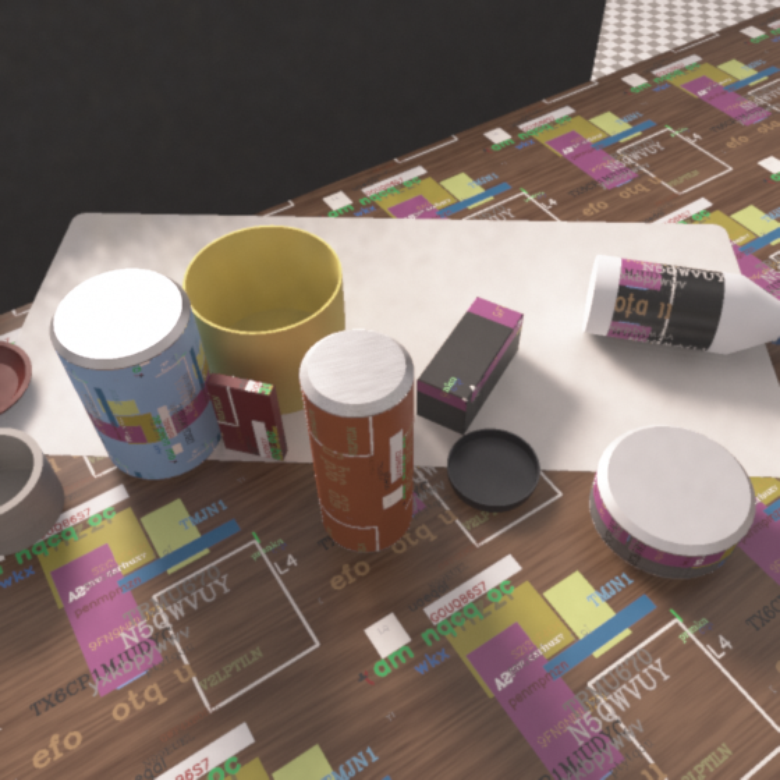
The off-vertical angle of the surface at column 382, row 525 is 0°.
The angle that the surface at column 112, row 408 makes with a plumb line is 0°.
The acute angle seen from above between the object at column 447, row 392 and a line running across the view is 60°.
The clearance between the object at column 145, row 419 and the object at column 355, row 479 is 79 mm.
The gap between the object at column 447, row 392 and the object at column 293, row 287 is 56 mm.
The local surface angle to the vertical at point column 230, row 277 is 1°.
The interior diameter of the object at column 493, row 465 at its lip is 54 mm.
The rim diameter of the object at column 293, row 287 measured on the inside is 93 mm.
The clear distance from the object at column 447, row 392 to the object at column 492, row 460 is 5 mm.
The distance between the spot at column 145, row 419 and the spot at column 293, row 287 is 160 mm.
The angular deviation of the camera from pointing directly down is 39°.
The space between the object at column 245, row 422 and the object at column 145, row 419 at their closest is 4 mm.
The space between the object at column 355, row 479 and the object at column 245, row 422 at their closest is 38 mm.
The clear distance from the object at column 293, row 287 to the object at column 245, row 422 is 20 mm.
